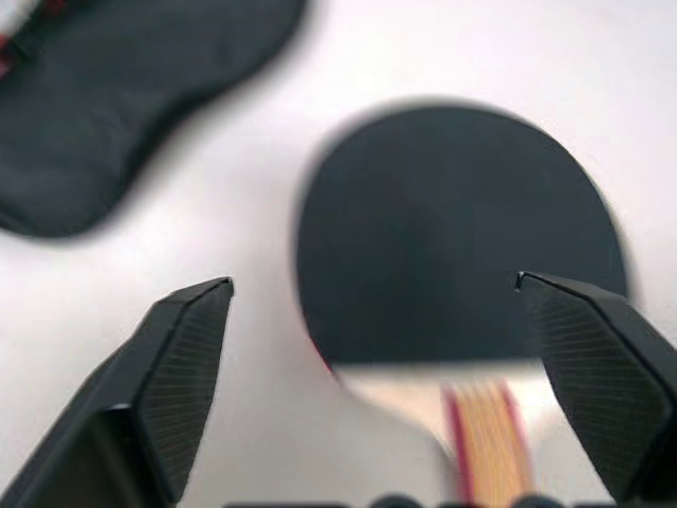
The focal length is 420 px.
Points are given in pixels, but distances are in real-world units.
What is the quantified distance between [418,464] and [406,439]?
0.010 meters

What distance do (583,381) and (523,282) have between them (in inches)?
1.27

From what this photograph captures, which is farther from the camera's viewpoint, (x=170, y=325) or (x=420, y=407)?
(x=420, y=407)

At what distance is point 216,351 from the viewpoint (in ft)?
0.304

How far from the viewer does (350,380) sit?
172mm

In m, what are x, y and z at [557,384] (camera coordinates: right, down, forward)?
(0.048, 0.028, 0.088)

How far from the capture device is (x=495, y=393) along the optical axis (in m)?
0.166

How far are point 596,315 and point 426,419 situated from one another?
11.1cm

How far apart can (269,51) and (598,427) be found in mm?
259

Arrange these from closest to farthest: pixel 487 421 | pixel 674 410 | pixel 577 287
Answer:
1. pixel 674 410
2. pixel 577 287
3. pixel 487 421

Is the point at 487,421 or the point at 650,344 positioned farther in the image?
the point at 487,421

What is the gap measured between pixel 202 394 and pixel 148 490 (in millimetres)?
19

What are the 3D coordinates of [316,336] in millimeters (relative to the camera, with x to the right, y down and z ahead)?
(-7, 34, 174)

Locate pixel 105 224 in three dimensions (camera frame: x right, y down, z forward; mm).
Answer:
(-118, -15, 215)

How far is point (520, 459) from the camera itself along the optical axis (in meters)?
0.152

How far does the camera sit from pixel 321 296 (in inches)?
7.22

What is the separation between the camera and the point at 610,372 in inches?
2.76

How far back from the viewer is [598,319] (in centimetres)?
7.4

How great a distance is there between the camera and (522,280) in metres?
0.106

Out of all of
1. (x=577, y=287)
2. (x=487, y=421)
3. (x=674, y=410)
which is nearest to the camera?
(x=674, y=410)

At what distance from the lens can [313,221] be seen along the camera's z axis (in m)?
0.202

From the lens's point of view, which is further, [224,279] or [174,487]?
[224,279]
